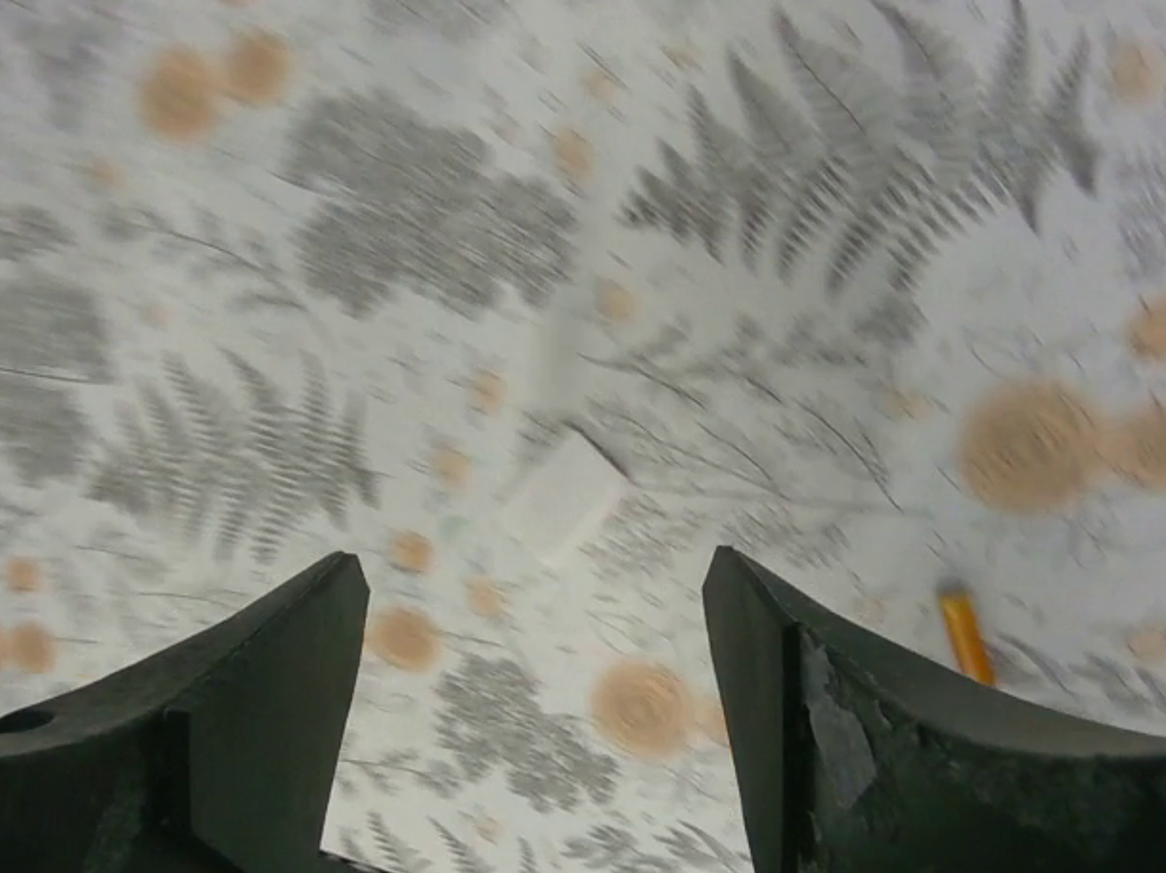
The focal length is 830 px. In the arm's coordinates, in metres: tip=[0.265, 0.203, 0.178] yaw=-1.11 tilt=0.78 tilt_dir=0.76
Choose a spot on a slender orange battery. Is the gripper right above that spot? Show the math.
Slender orange battery: pixel (950, 598)
Where the gripper would land: (671, 456)
Offset right in the picture ≈ 0.101 m
Offset up in the picture ≈ -0.048 m
Picture right, in the arm's axes = (cos(yaw), sin(yaw)) = (cos(-1.11), sin(-1.11)) = (0.445, -0.896)
Picture up, in the arm's axes = (-sin(yaw), cos(yaw)) = (0.896, 0.445)
Move = offset right × picture right + offset up × picture up = 0.101 × (0.445, -0.896) + (-0.048) × (0.896, 0.445) = (0.002, -0.112) m
Target = tip + move = (0.265, 0.203) + (0.002, -0.112) = (0.267, 0.091) m
Length of the move = √(0.002² + (-0.112)²) = 0.112 m
Lined up (within 0.02 m)? 0.112 ≥ 0.02, so no
